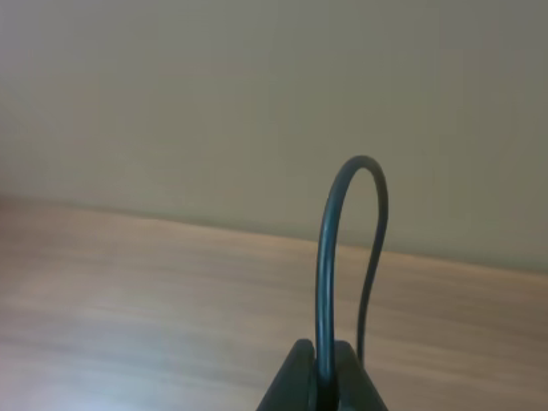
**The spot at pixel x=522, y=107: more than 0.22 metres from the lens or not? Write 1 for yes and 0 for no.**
1

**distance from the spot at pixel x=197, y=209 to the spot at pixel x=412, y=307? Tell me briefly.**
0.359 metres or so.

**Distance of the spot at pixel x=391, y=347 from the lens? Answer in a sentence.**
The camera is 0.479 metres from the spot at pixel x=391, y=347.

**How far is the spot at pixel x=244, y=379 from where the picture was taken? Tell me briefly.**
Maybe 0.480 metres.

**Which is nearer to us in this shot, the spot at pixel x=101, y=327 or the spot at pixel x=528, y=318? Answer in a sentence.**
The spot at pixel x=528, y=318 is closest.

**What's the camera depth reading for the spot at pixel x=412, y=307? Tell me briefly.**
0.516 metres from the camera.

